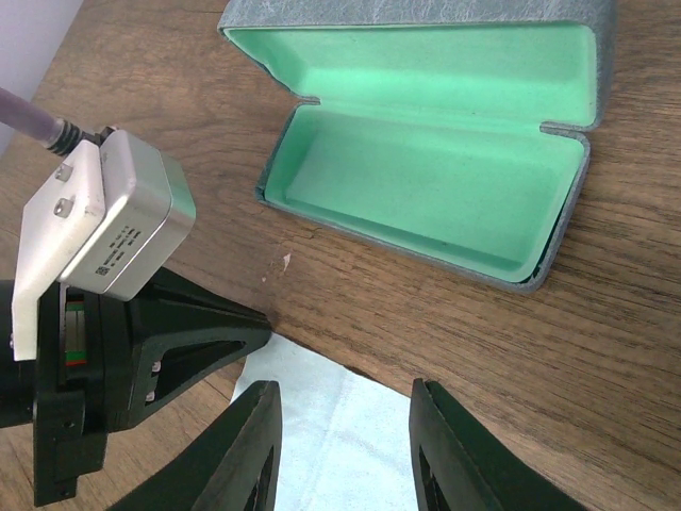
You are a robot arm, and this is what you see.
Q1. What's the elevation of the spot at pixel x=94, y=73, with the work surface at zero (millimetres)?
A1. It's 0mm up.

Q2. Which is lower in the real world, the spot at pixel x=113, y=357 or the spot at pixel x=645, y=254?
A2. The spot at pixel x=645, y=254 is lower.

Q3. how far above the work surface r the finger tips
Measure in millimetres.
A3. The drop is 93mm.

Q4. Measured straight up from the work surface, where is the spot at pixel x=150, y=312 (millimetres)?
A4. Its height is 77mm.

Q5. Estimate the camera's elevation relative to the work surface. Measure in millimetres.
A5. It's 181mm up.

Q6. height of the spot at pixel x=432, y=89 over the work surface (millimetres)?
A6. Its height is 27mm.

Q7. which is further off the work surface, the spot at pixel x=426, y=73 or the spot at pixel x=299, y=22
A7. It's the spot at pixel x=299, y=22.

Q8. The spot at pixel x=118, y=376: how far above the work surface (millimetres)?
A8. It's 92mm up.

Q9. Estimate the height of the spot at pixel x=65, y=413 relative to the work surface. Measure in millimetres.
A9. Its height is 103mm.

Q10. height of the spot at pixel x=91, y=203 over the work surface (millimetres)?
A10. It's 126mm up.

